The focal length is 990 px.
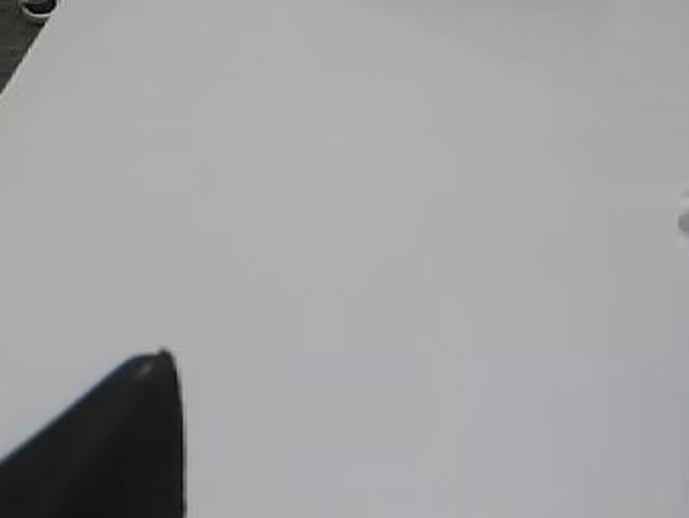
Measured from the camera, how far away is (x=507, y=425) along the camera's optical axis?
39.0cm

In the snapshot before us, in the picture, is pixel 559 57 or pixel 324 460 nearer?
pixel 324 460

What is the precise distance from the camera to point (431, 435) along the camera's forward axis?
1.276 feet

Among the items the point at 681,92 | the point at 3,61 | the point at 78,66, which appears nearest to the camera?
the point at 681,92

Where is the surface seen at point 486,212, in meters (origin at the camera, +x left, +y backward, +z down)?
(-0.066, -0.459, -0.021)

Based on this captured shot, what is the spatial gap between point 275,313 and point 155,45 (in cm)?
19.7

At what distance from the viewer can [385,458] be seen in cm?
38.5

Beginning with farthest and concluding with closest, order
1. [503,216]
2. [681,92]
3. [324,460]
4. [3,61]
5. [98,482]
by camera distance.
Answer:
1. [3,61]
2. [681,92]
3. [503,216]
4. [324,460]
5. [98,482]

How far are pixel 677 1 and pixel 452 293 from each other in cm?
24.8

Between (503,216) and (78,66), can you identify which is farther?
(78,66)

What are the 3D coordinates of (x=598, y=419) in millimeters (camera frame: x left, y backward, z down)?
(-99, -389, 62)

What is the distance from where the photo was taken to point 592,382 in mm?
399

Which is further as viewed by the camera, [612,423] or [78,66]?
[78,66]

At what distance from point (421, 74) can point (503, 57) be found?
0.05 meters

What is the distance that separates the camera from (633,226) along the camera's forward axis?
448 mm

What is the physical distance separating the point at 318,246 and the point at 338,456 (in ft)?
0.34

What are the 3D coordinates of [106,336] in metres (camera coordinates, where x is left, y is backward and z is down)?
(0.098, -0.427, 0.031)

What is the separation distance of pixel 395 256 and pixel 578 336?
0.287ft

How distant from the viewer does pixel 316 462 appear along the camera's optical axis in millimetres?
385

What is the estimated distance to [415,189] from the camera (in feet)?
1.54

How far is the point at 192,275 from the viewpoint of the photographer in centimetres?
44.4

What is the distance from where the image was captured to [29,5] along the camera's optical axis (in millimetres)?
1762

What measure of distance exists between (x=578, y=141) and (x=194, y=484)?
0.24m
